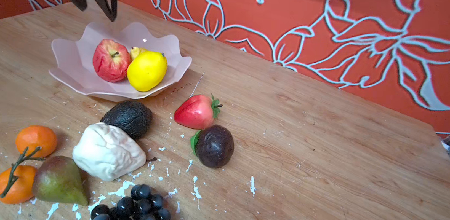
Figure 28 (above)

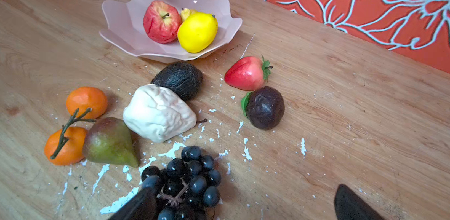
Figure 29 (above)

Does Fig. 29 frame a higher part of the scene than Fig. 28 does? No.
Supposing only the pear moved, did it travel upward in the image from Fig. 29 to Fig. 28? No.
